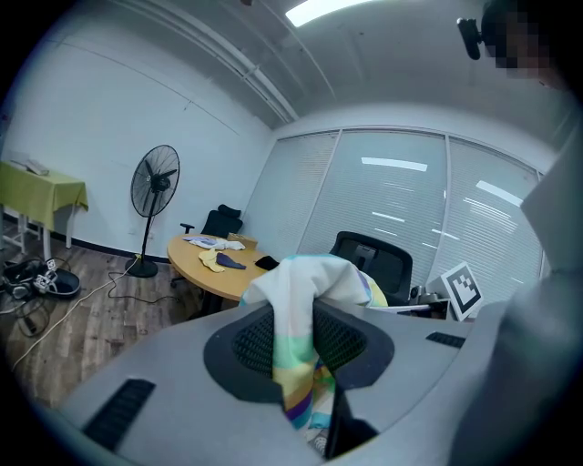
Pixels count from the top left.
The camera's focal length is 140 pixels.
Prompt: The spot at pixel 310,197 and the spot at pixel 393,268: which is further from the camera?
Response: Probably the spot at pixel 310,197.

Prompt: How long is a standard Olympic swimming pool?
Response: A standard Olympic swimming pool is 50 metres long.

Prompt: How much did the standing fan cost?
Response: The photo can't tell me that.

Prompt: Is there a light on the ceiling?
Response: Yes, a bright light is on the ceiling.

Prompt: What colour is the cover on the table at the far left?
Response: Yellow-green

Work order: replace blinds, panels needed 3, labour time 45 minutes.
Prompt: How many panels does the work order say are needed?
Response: 3 panels

